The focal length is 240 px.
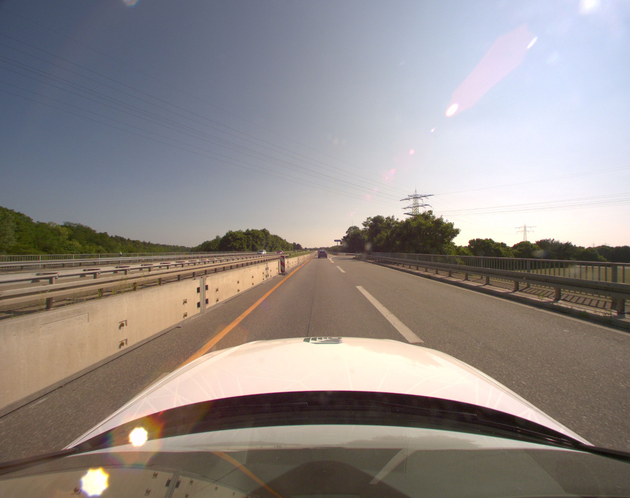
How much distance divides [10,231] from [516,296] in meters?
77.4

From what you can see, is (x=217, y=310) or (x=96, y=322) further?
(x=217, y=310)

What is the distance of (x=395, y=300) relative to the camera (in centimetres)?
688

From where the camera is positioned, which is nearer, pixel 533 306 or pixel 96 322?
pixel 96 322

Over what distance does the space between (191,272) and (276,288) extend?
523 cm

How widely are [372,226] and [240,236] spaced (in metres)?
50.5

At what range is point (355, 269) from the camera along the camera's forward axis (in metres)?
17.9

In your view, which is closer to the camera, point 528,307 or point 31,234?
point 528,307

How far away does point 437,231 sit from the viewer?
25407 millimetres

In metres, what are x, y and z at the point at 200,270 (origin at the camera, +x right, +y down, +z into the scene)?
(-6.34, 1.21, 12.57)

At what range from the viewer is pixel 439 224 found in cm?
2591

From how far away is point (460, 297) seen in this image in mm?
7246

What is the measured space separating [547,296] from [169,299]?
31.8 feet

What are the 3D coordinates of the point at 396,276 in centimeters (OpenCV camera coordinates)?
(412, 156, 1268)

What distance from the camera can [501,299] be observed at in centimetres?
682

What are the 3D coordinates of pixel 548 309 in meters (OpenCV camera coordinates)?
(5.46, 1.46, 5.62)

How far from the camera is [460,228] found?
26283 millimetres

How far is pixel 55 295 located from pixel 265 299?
4898 mm

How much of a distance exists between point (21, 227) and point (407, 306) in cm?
9293

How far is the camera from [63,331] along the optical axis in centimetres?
272

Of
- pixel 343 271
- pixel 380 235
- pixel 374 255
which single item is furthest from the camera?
pixel 380 235

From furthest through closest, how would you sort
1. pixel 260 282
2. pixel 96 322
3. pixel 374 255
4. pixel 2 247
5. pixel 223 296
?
pixel 2 247 > pixel 374 255 > pixel 260 282 > pixel 223 296 > pixel 96 322

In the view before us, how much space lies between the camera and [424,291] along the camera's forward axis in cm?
827
